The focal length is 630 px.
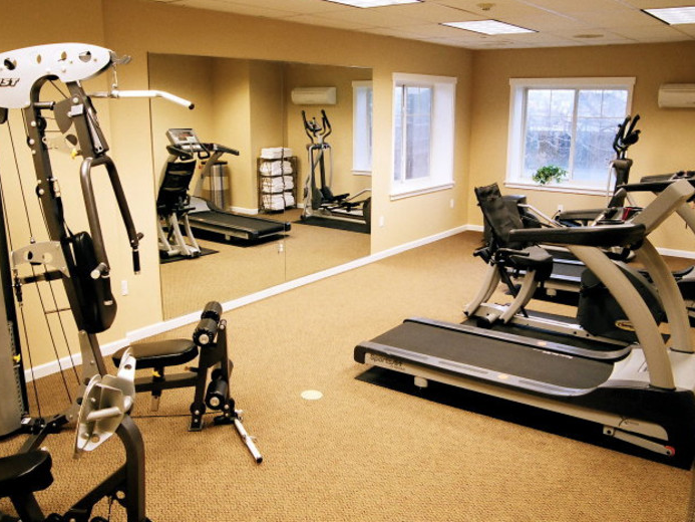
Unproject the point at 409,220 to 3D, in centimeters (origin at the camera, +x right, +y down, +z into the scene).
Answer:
(77, -51, 782)

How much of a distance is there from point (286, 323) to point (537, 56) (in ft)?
17.3

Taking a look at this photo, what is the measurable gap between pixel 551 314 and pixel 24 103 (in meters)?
4.37

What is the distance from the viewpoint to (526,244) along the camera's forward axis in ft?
17.1

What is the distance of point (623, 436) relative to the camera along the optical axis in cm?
330

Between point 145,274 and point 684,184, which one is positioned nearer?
point 684,184

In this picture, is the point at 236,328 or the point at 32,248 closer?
the point at 32,248

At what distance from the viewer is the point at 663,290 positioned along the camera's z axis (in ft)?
11.9

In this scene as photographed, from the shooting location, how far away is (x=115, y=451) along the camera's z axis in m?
3.25

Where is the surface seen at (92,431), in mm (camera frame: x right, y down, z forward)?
(-848, 566, 2068)

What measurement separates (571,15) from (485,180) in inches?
151

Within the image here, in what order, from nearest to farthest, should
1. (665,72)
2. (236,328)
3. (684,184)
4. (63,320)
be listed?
(684,184)
(63,320)
(236,328)
(665,72)

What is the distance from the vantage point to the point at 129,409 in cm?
212

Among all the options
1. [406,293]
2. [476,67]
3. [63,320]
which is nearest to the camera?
[63,320]

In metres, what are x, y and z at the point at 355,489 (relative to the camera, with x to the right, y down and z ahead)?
(0.04, 1.06, 2.92)

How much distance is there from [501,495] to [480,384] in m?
0.83

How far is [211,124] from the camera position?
518 centimetres

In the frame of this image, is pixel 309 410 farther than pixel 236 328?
No

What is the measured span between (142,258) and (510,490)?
10.1 feet

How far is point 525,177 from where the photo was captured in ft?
28.7

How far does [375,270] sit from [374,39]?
2.46 metres

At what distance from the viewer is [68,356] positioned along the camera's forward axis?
4.23 metres

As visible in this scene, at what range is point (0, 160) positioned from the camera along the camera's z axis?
146 inches
